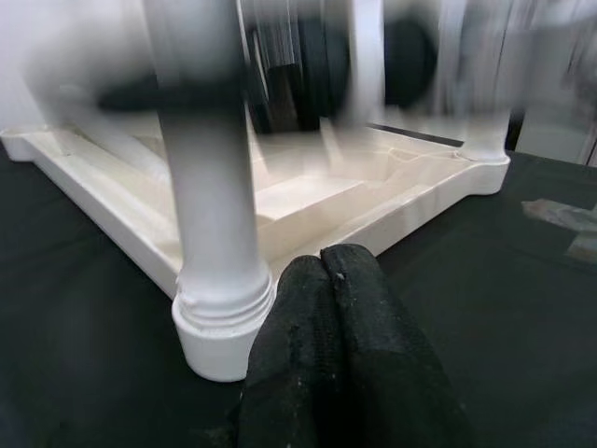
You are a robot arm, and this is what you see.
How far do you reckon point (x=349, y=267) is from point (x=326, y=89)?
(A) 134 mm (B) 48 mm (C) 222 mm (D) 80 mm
(D)
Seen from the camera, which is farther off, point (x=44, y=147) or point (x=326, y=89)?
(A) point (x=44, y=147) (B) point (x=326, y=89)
(A)
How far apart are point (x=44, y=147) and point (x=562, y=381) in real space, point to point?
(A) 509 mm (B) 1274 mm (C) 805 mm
(A)
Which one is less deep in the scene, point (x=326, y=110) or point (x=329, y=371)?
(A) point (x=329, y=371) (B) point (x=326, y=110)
(A)
